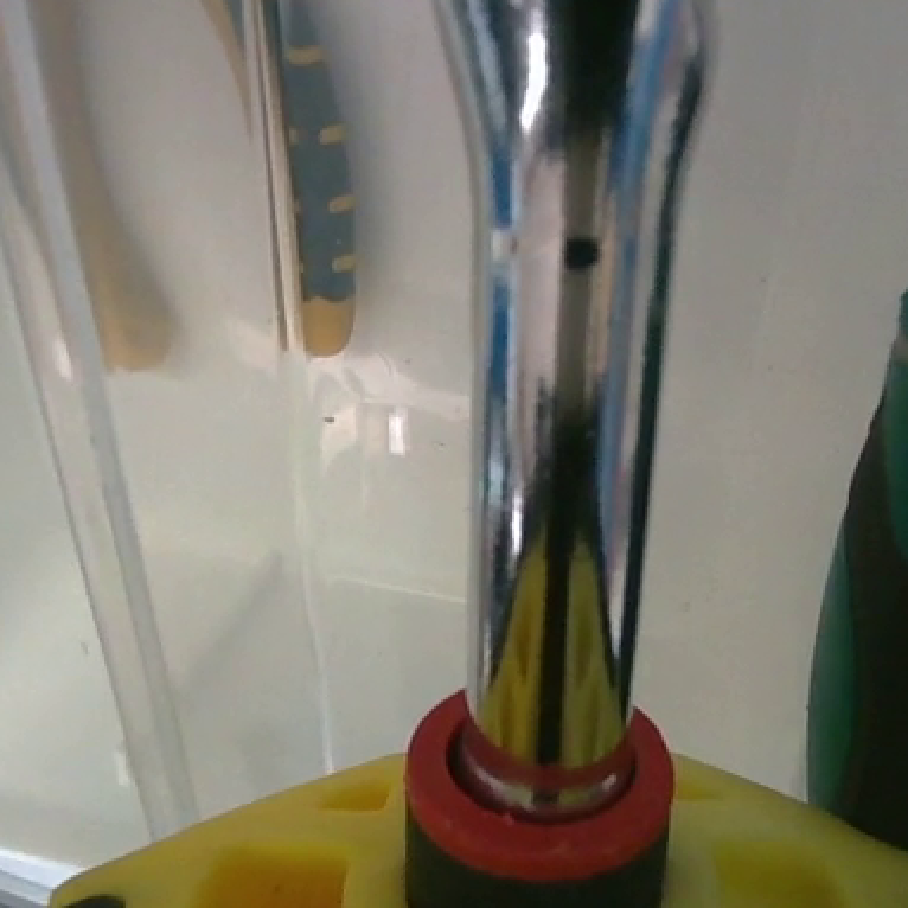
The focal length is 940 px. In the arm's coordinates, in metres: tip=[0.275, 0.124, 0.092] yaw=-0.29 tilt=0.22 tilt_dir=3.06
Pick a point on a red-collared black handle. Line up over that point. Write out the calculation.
Red-collared black handle: pixel (541, 819)
Where the gripper would land: (620, 442)
Gap right in the picture ≈ 0.006 m, ignoring height (the point only appears left of the landing spot because of the viewpoint)
Gap up in the picture ≈ 0.025 m, ignoring height (the point only appears below the landing spot because of the viewpoint)
Picture right, in the arm's axes = (cos(yaw), sin(yaw)) = (cos(-0.29), sin(-0.29)) = (0.958, -0.286)
Picture up, in the arm's axes = (-sin(yaw), cos(yaw)) = (0.286, 0.958)
Move = gap right × picture right + gap up × picture up = 0.006 × (0.958, -0.286) + 0.025 × (0.286, 0.958) = (0.013, 0.022) m
New position = tip + move = (0.275, 0.124) + (0.013, 0.022) = (0.288, 0.146) m
Length of the move = √(0.013² + 0.022²) = 0.026 m
Lined up already (within 0.02 m)? 0.026 ≥ 0.02, so no
